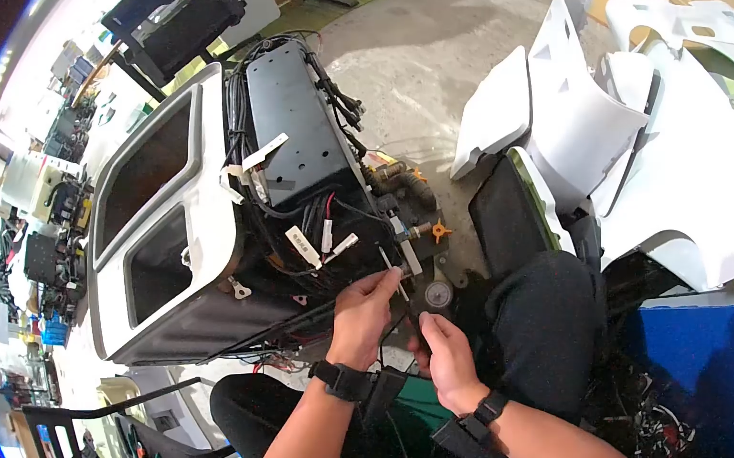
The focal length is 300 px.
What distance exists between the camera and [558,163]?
1.563 feet

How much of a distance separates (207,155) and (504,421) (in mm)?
461

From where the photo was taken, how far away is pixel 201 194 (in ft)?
0.994

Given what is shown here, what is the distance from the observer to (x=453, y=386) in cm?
28.4

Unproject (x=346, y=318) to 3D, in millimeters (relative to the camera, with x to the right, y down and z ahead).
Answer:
(-25, 99, 318)

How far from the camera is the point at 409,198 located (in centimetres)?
76.7

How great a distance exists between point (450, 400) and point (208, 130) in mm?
454

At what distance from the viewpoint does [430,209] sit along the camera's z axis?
0.758 m

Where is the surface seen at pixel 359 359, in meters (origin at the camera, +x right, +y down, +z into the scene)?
(-0.011, 0.137, 0.293)

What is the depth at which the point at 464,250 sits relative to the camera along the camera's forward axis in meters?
0.768

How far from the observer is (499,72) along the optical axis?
0.684m

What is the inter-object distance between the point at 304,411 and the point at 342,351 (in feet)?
0.259

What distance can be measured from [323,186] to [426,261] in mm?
534

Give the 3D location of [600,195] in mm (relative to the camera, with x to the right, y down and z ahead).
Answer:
(447, -80, 440)

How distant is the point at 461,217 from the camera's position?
0.823 meters

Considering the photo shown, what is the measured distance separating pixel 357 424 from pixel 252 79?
45.5cm

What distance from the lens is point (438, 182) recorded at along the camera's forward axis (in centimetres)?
89.4
